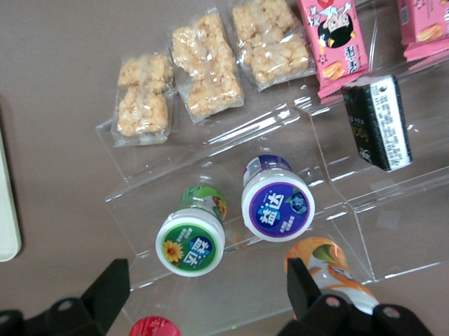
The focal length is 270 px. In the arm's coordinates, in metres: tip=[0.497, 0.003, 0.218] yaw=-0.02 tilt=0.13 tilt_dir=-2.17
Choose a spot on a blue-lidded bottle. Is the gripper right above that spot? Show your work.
Blue-lidded bottle: pixel (276, 201)
Going straight down, the gripper lands at: (232, 168)
Gap right in the picture ≈ 0.043 m
Gap up in the picture ≈ 0.017 m, ignoring height (the point only appears below the landing spot because of the viewpoint)
Picture right, in the arm's axes = (cos(yaw), sin(yaw)) = (cos(-0.02), sin(-0.02)) = (1.000, -0.020)
Picture up, in the arm's axes = (-sin(yaw), cos(yaw)) = (0.020, 1.000)
Move = gap right · picture right + gap up · picture up = 0.043 · (1.000, -0.020) + 0.017 · (0.020, 1.000) = (0.043, 0.016) m
Goal = tip + move = (0.497, 0.003) + (0.043, 0.016) = (0.540, 0.019) m
Distance to move = √(0.043² + 0.016²) = 0.046 m
Lined up (within 0.02 m)? 0.046 ≥ 0.02, so no
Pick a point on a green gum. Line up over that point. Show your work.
Green gum: pixel (193, 239)
Going straight down, the gripper lands at: (232, 168)
Gap right in the picture ≈ -0.022 m
Gap up in the picture ≈ -0.015 m
Picture right, in the arm's axes = (cos(yaw), sin(yaw)) = (cos(-0.02), sin(-0.02)) = (1.000, -0.020)
Picture up, in the arm's axes = (-sin(yaw), cos(yaw)) = (0.020, 1.000)
Move = gap right · picture right + gap up · picture up = -0.022 · (1.000, -0.020) + (-0.015) · (0.020, 1.000) = (-0.022, -0.015) m
Goal = tip + move = (0.497, 0.003) + (-0.022, -0.015) = (0.475, -0.012) m
Distance to move = √((-0.022)² + (-0.015)²) = 0.027 m
Lined up before moving (within 0.02 m)? 0.027 ≥ 0.02, so no
